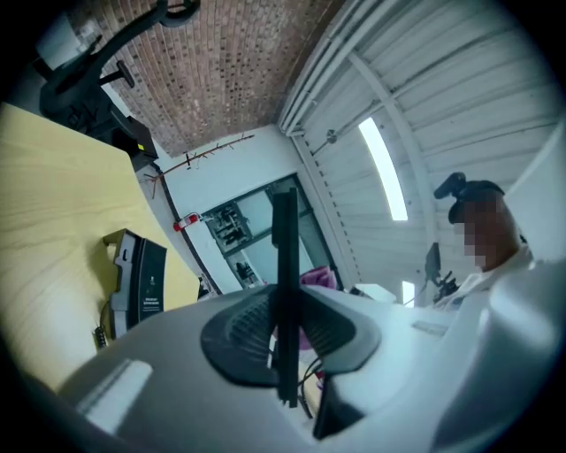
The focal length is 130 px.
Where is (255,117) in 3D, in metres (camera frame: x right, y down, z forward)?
(-0.485, -1.802, 1.905)

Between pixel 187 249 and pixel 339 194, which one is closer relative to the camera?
pixel 187 249

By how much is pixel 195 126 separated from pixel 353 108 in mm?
2162

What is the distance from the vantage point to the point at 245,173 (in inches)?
89.43

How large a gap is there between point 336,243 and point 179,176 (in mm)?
3314

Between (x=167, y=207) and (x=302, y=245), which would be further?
(x=302, y=245)

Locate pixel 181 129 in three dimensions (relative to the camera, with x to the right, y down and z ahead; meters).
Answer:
(-1.387, -1.270, 1.331)

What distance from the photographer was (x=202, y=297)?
1328mm

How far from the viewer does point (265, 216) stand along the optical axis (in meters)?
2.648

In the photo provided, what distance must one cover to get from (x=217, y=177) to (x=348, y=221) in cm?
259.3

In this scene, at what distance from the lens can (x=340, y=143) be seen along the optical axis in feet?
5.966

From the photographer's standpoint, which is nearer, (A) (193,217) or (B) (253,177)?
(A) (193,217)

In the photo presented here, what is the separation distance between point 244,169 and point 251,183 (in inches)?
11.44

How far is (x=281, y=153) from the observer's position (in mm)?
2460

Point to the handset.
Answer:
[285, 293]

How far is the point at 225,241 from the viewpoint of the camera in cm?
238.3

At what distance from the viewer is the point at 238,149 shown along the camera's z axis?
219.9cm

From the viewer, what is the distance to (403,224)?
4.826 feet
